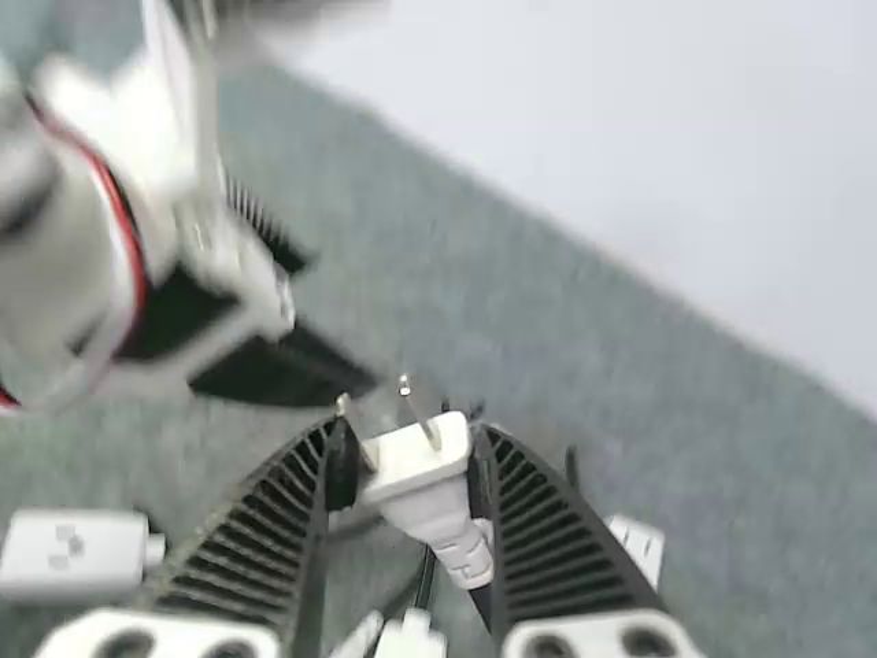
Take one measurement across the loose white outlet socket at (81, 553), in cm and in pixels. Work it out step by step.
Actual size ≈ 3.4 cm
Edges: (81, 510), (81, 598)
Size in the image = 598 - 510 = 88 px
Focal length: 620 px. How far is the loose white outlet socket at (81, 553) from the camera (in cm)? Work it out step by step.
Distance from the camera = focal length · actual size / size in the image = 620 · 3.4 / 88 = 24.0 cm
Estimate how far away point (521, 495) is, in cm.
10.2
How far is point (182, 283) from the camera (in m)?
0.13
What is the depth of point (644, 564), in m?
0.30
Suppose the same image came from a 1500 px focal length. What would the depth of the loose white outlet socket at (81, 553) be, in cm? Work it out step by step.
Distance from the camera = focal length · actual size / size in the image = 1500 · 3.4 / 88 = 58.0 cm
